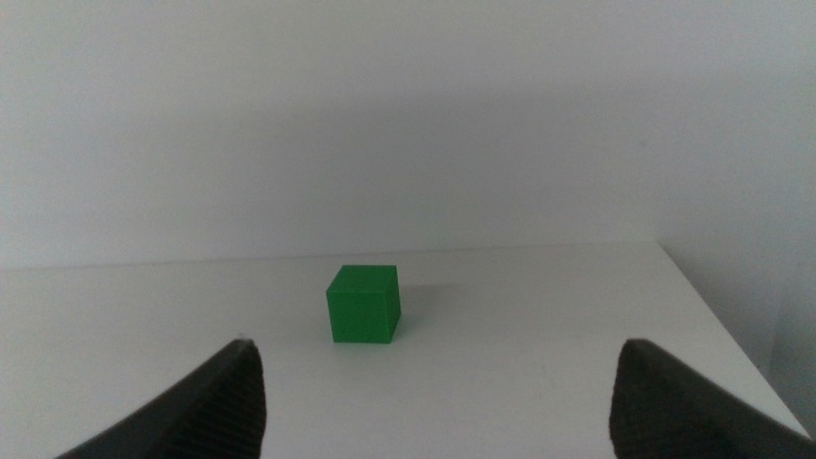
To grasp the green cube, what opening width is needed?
approximately 64 mm
